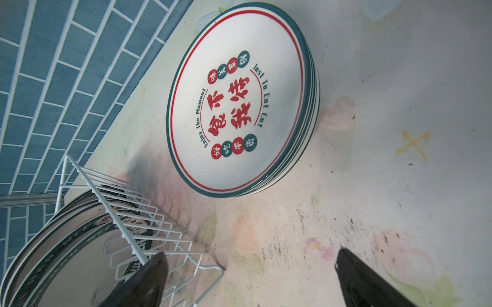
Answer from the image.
Give the straight-line distance between the yellow cross at [405, 133] and the tool tip. Roughly is fine. 6 in.
